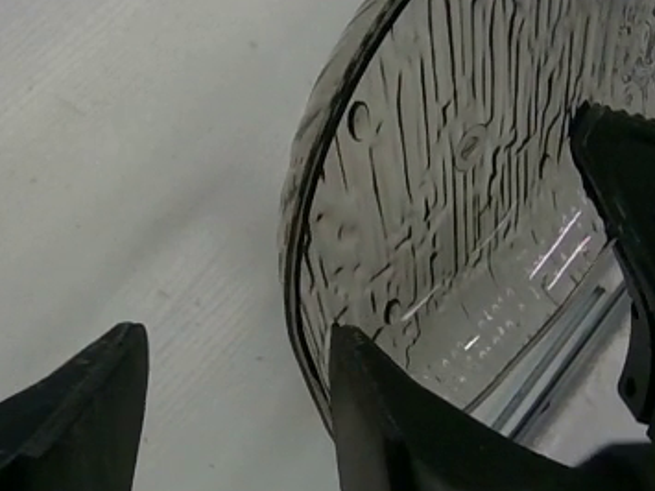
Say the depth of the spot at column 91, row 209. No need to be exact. 0.36 meters
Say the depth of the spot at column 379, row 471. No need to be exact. 0.09 meters
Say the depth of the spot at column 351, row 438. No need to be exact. 0.12 meters
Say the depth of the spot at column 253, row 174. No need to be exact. 0.39 meters
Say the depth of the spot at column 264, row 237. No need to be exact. 0.40 meters
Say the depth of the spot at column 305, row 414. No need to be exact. 0.41 meters
